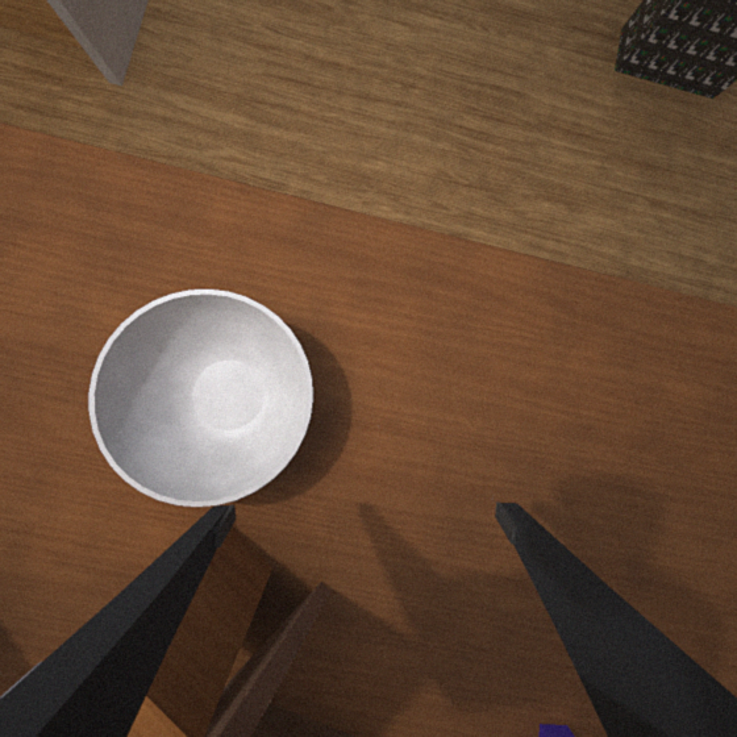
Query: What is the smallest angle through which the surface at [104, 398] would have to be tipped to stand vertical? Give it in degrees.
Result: 13
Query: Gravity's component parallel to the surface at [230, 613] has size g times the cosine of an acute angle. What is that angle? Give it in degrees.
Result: 0
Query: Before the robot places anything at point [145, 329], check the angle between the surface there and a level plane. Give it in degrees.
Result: 71
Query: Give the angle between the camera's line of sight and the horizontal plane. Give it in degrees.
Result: 84
